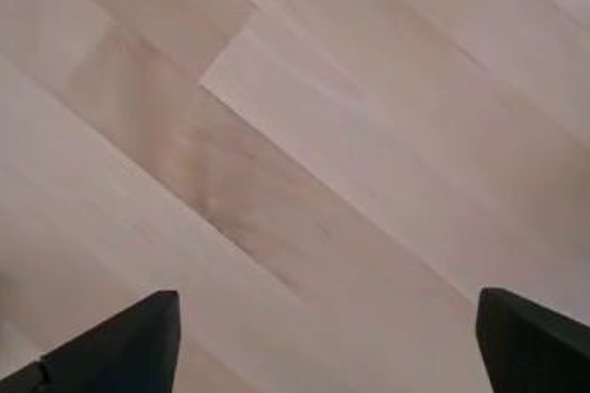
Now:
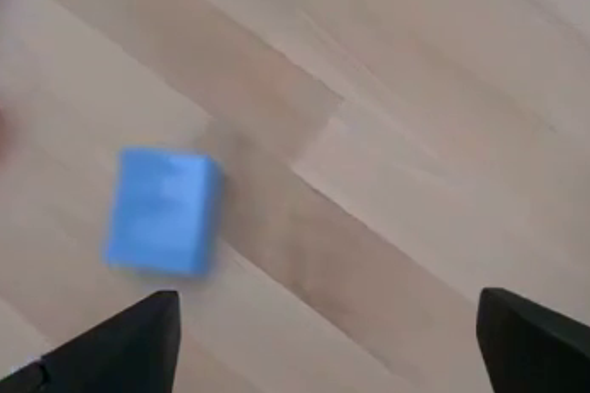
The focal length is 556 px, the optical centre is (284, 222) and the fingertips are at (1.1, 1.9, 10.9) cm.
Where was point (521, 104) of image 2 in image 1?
[438, 27]
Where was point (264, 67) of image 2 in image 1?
out of view
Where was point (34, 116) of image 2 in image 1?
out of view
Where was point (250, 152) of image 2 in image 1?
[155, 61]
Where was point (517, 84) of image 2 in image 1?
[436, 6]
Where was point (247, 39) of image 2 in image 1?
out of view
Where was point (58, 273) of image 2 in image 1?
out of view
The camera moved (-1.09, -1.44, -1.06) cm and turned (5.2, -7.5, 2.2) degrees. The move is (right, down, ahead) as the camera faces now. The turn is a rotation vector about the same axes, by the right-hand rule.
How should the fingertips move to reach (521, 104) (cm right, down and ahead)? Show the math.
Same point in image 1: (438, 27)
Lens distortion: small
Without the rotation = (438, 27) rotated by (-5.2, 7.5, -2.2) degrees = (507, 68)
Shift in y = 68 - 104 = -36 px
Pixels from centre = 68 - 222 = -154 px
Depth = (focal length * move down - pixels from centre * move ahead) / shift = (556 * (-1.44) - (-154) * (-1.06)) / (-36) = (-800.64 - 163.24) / (-36) = -963.88 / (-36) = 26.8 cm
Right of the camera = (x - centre x) * depth / focal length = (521 - 284) * 26.8 / 556 = 11.4 cm
Down from the camera = (y - centre y) * depth / focal length = (104 - 222) * 26.8 / 556 = -5.7 cm
From the fingertips = (right, down, depth) - fingertips = (11.4, -5.7, 26.8) - (1.1, 1.9, 10.9) = (10.3, -7.6, 15.9) cm
If I closed now, would that point be between the fingertips? no
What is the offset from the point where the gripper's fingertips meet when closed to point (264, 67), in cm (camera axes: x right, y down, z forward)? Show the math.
Same point in image 1: out of view, so can't triangulate
Depth by eye ~ 29.0 cm
Right of the camera = (x - centre x) * depth / focal length = (264 - 284) * 29.0 / 556 = -1.0 cm
Down from the camera = (y - centre y) * depth / focal length = (67 - 222) * 29.0 / 556 = -8.1 cm
From the fingertips = (right, down, depth) - fingertips = (-1.0, -8.1, 29.0) - (1.1, 1.9, 10.9) = (-2.1, -10.0, 18.1) cm
If I closed now, would that point be between the fingertips? no
